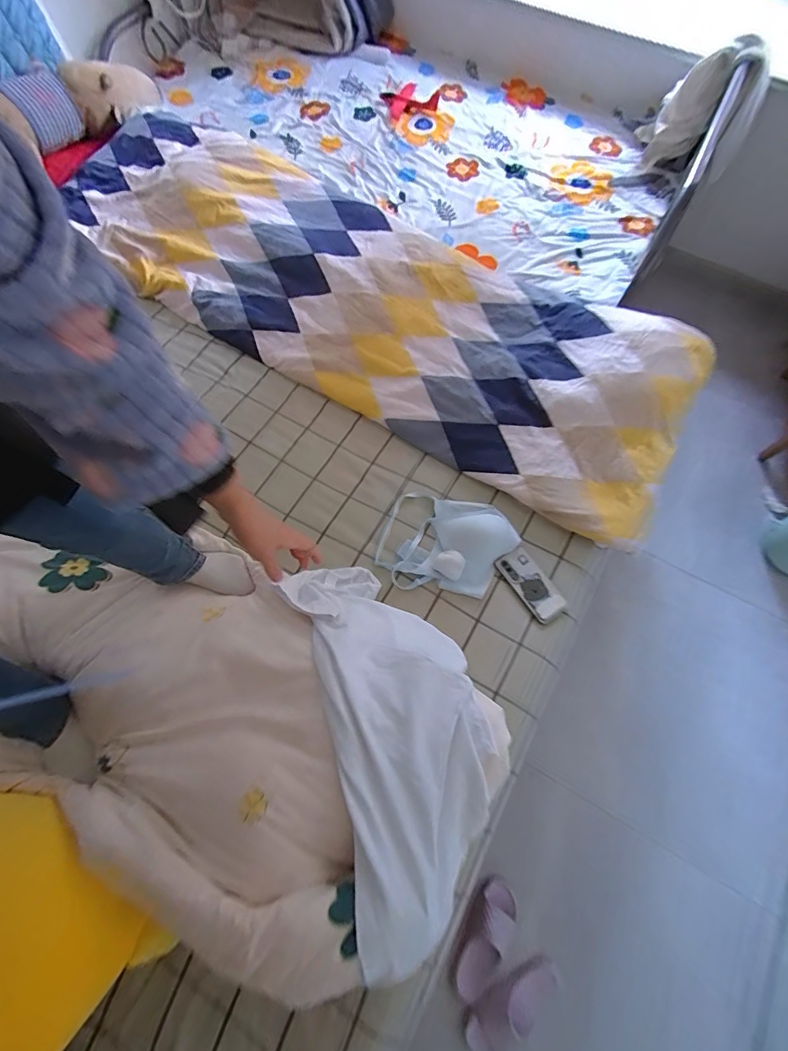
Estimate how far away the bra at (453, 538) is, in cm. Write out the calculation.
Edges: (384, 522), (516, 548)
Actual span across the line of sight: about 29.9 cm
Apparent span = sqrt((516 - 384)^2 + (548 - 522)^2) = 135 px
Focal length: about 440 px
Depth = focal length * actual span / apparent span = 440 * 29.9 / 135 = 97.5 cm
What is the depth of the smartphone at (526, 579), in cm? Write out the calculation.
Edges: (506, 554), (556, 618)
Actual span across the line of sight: about 17.6 cm
Apparent span = sqrt((556 - 506)^2 + (618 - 554)^2) = 81 px
Depth = focal length * actual span / apparent span = 440 * 17.6 / 81 = 95.6 cm
